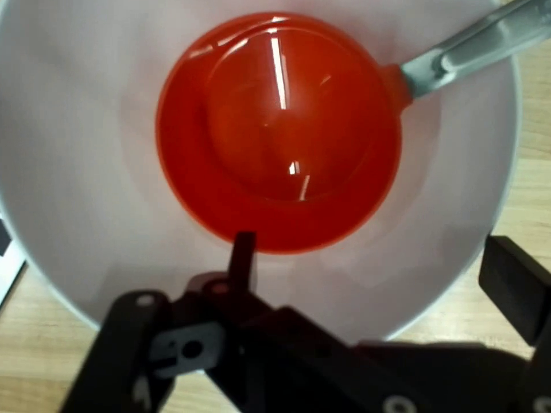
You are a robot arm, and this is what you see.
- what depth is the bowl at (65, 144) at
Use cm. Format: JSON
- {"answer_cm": 16.8}
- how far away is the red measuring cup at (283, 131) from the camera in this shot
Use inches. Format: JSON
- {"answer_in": 8.0}
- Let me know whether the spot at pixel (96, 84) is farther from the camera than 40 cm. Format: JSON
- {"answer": false}
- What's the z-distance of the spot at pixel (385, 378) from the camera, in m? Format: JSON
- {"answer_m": 0.074}
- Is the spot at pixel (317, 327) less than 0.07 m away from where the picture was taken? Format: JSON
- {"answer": false}
